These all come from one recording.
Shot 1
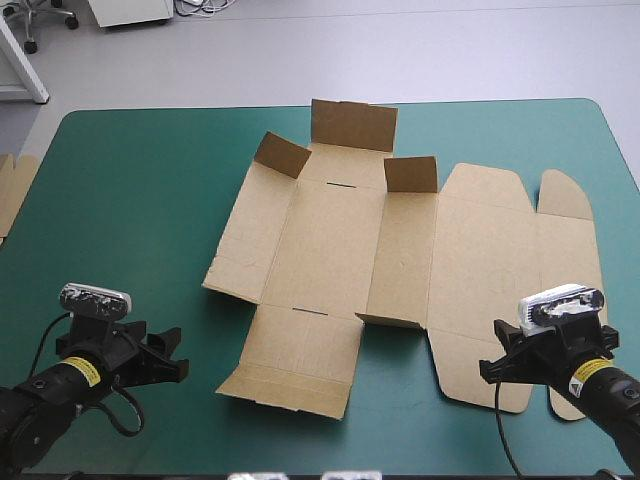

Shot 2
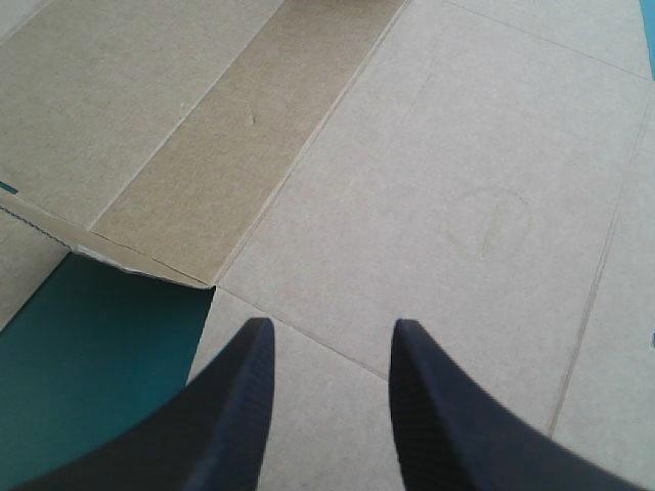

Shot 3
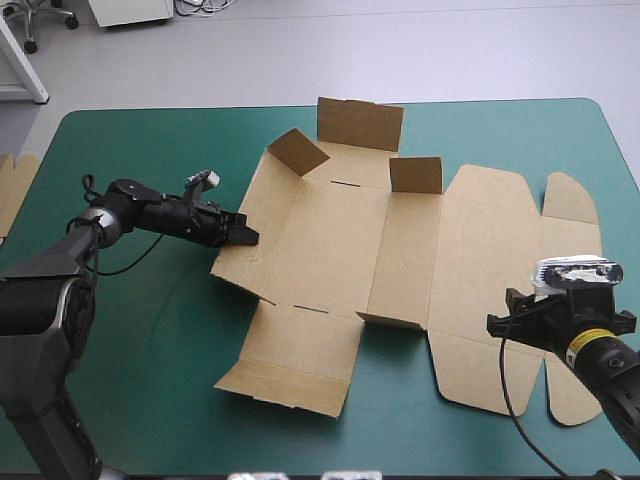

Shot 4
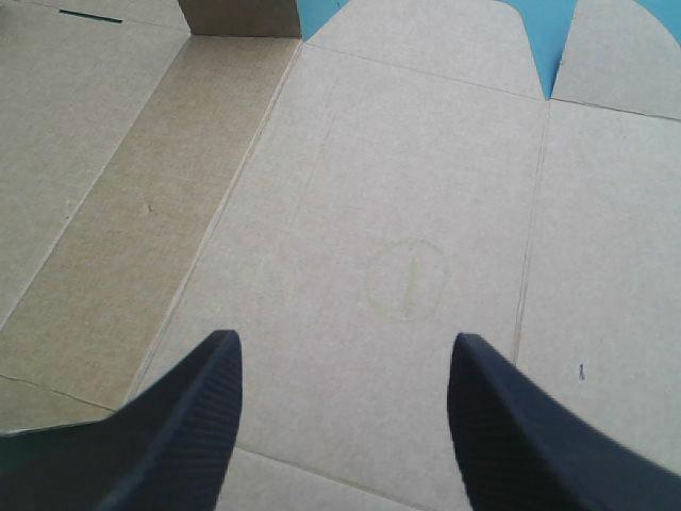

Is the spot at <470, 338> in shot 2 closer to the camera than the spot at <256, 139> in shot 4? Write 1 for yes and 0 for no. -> 1
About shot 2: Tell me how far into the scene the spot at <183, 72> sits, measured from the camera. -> 14.5 inches
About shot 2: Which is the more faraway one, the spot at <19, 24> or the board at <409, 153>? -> the spot at <19, 24>
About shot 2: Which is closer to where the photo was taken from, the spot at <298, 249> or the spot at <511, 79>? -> the spot at <298, 249>
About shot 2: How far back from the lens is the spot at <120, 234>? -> 11.9 inches
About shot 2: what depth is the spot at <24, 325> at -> 11.0 inches
